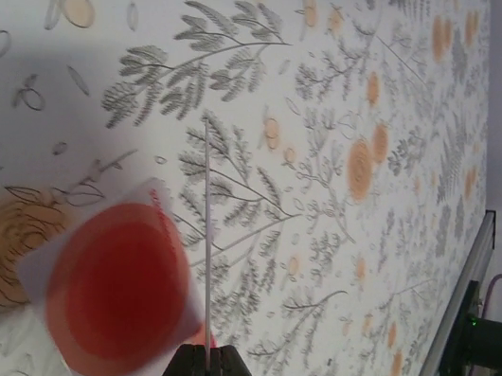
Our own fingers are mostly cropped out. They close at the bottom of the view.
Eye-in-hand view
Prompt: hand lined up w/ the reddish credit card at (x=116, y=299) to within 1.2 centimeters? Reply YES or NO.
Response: NO

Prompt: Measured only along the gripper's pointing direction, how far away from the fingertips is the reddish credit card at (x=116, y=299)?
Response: 0.031 meters

